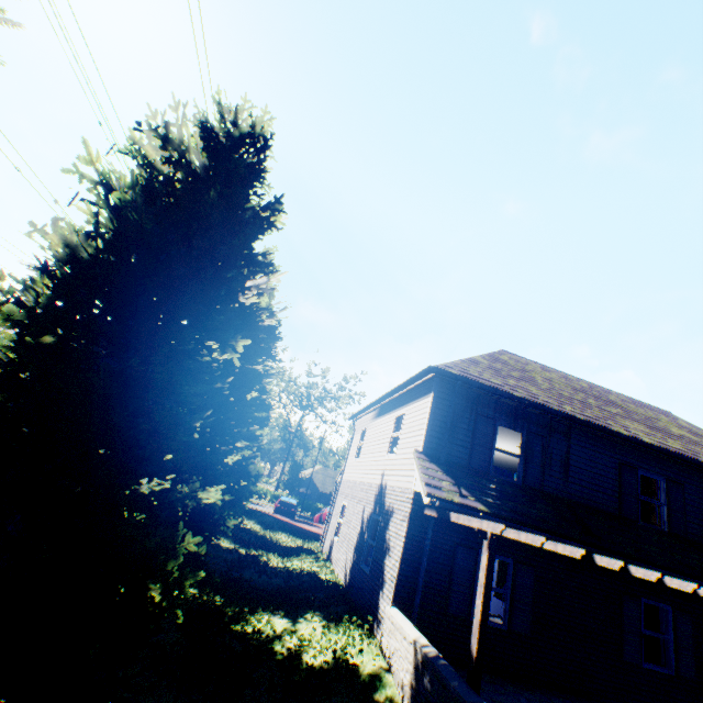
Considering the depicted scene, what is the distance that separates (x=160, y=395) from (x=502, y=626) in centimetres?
973

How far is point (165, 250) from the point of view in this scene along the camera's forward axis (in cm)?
520

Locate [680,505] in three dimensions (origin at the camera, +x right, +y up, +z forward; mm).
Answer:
(10266, -4816, 10969)

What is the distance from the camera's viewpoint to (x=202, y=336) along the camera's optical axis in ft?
20.2

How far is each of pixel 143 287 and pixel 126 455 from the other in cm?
255

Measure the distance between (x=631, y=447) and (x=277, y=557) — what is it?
13780mm

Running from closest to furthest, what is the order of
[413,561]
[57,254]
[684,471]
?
1. [57,254]
2. [413,561]
3. [684,471]

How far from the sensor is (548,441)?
10680mm

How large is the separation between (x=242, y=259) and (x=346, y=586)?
11404 mm

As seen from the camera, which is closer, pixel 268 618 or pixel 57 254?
pixel 57 254

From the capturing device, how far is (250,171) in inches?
265

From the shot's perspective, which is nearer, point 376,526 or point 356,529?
point 376,526

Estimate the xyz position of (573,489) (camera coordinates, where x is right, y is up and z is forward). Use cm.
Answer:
(657, -407, 1038)

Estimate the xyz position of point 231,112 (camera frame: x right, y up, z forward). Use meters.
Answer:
(-2.39, 4.74, 6.97)

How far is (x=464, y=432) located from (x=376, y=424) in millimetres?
5740

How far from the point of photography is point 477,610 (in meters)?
5.87

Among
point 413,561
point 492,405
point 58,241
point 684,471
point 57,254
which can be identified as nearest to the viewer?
point 58,241

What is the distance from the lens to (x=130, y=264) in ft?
16.4

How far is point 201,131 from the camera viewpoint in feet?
20.8

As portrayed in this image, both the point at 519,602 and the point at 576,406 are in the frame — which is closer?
the point at 519,602

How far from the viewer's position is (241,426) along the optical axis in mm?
15094

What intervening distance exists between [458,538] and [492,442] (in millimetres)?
2808

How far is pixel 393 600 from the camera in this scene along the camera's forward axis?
8.42m
